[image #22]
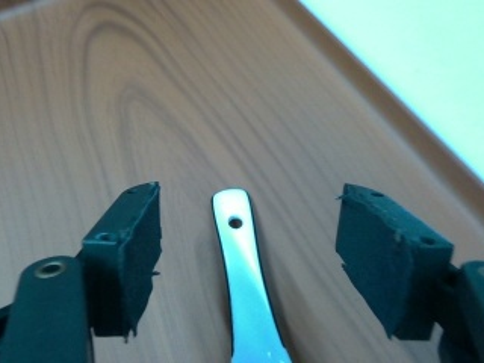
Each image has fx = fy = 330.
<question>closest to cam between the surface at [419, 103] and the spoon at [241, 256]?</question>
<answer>The spoon at [241, 256]</answer>
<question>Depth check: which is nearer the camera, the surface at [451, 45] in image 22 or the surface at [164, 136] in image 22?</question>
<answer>The surface at [164, 136] in image 22</answer>
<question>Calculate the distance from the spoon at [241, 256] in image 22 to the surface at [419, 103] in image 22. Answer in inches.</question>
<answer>5.2 inches</answer>
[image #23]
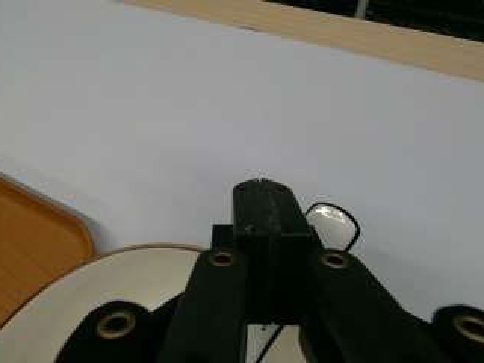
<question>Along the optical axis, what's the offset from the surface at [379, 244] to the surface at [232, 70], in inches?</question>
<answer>3.7 inches</answer>
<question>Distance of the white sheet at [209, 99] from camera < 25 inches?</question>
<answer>Yes</answer>
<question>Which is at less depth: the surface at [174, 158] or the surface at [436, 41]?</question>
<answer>The surface at [174, 158]</answer>
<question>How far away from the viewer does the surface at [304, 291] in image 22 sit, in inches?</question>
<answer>5.4 inches</answer>
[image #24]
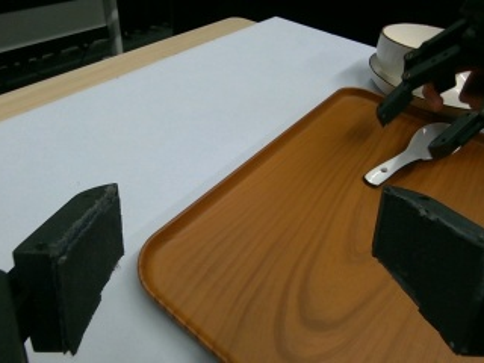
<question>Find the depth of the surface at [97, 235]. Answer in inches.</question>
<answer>3.0 inches</answer>
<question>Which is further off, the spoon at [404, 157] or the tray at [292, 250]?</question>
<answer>The spoon</answer>
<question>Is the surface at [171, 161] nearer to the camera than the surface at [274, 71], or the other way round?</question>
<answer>The surface at [171, 161]</answer>
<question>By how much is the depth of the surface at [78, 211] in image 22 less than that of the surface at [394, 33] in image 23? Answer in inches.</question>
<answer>7.6 inches</answer>
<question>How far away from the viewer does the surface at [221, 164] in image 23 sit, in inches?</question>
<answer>9.0 inches</answer>
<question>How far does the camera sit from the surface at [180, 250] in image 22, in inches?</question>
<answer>5.7 inches</answer>
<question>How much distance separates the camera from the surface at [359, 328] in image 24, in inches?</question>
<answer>8.5 inches</answer>
